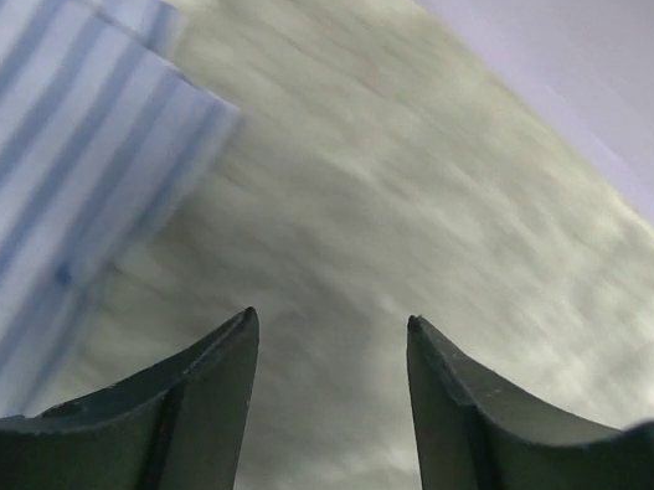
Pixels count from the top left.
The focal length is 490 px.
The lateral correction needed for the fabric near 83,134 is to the left.
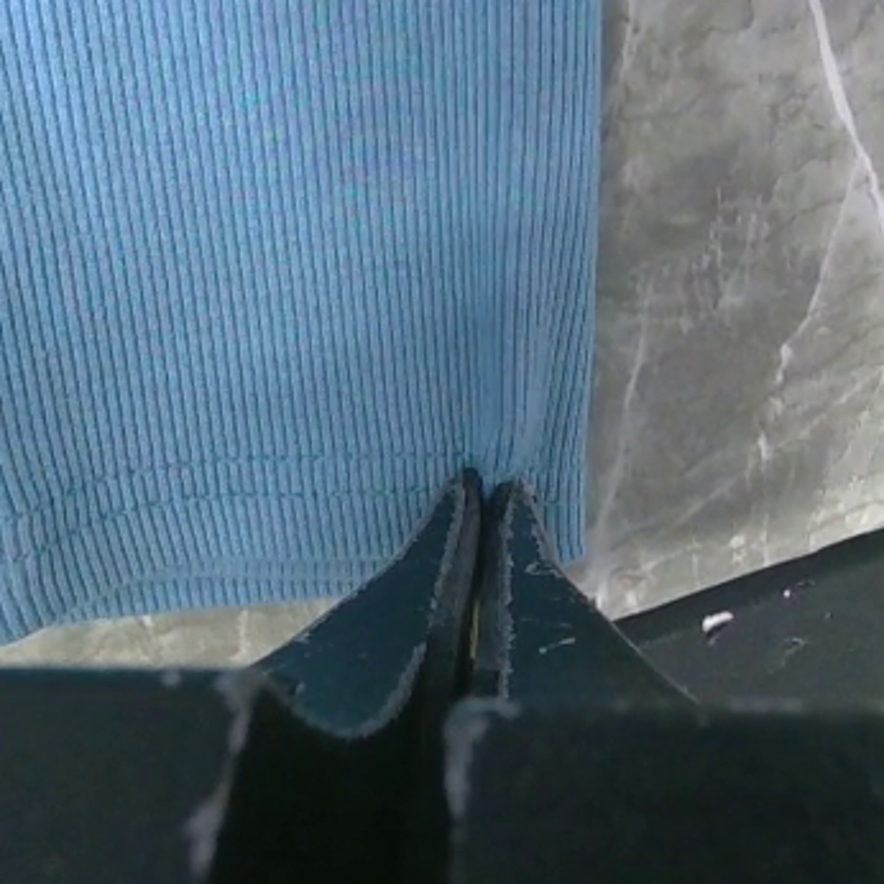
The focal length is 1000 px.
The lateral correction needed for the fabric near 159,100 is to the left.
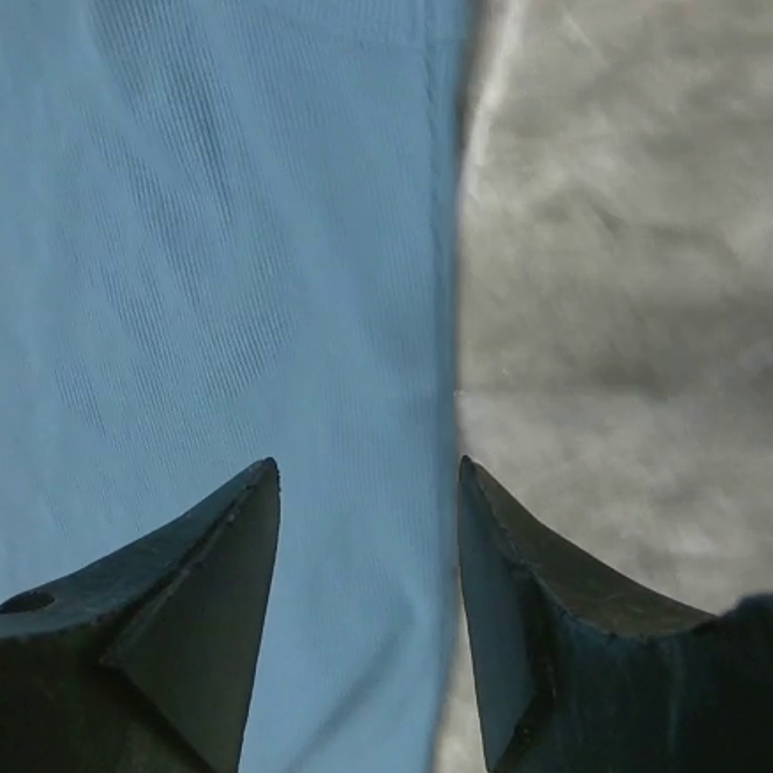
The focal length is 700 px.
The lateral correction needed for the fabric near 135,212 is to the left.
